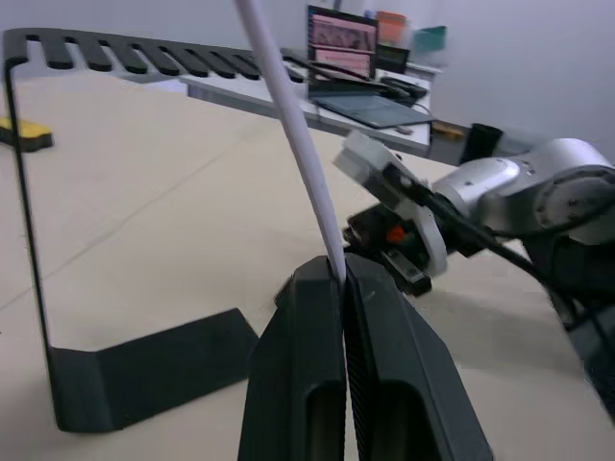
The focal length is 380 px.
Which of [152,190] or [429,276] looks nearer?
[429,276]

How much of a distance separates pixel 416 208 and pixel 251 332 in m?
0.140

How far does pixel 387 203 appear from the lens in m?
0.249

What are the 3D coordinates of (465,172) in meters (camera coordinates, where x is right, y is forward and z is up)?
(0.122, 0.282, 0.044)

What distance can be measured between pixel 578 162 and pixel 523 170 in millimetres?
34

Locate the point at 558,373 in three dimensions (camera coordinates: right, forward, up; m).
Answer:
(0.199, 0.287, -0.111)

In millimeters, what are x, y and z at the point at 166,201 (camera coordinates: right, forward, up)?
(-146, 402, 32)

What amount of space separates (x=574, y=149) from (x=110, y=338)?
341 mm

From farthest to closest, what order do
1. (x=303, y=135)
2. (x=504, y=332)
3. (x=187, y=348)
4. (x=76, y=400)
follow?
(x=504, y=332) > (x=187, y=348) > (x=76, y=400) > (x=303, y=135)

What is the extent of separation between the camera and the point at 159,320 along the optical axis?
0.855 ft

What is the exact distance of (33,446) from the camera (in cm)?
17.7

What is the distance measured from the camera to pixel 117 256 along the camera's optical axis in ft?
1.019

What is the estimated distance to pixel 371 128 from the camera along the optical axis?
2.821ft

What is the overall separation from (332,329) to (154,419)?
7.11 inches

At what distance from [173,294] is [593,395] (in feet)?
1.054

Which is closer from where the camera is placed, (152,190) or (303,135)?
(303,135)

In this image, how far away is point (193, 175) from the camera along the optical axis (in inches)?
18.49

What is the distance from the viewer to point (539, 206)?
0.810ft

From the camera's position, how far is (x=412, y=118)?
0.964 metres

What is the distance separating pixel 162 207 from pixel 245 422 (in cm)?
36.2

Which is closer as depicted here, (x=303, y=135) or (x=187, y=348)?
(x=303, y=135)

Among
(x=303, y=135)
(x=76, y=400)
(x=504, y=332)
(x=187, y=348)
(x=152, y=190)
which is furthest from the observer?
(x=152, y=190)

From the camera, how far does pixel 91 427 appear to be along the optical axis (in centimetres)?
18.7
